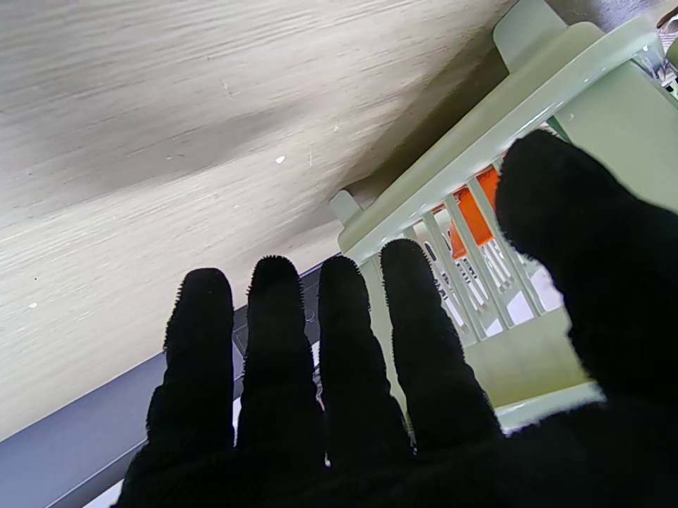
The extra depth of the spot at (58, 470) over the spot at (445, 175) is 9 inches.
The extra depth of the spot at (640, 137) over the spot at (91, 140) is 2 inches.
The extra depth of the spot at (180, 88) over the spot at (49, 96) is 1 inch.
